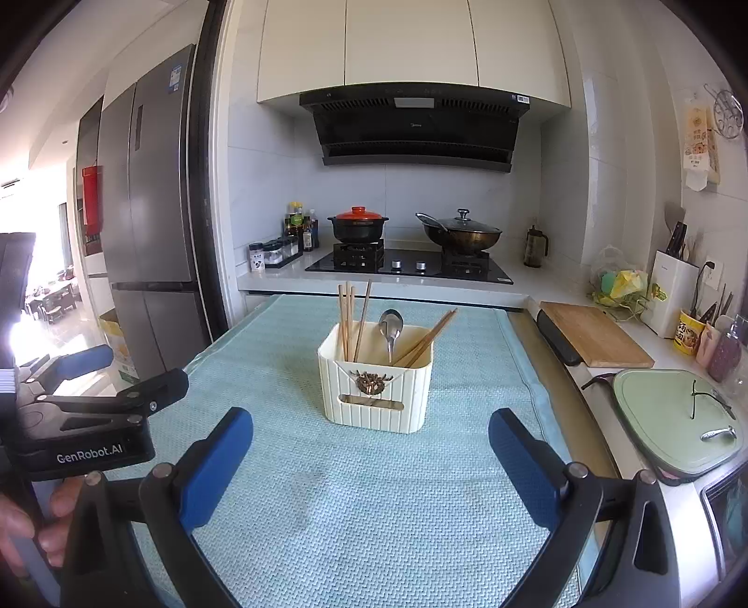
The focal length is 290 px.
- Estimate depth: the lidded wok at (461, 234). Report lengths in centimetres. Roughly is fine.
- 94 centimetres.
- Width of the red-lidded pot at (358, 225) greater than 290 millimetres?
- No.
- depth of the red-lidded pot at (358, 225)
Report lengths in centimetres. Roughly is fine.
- 106 centimetres.
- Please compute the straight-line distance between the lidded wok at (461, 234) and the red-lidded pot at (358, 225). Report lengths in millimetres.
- 390 millimetres.
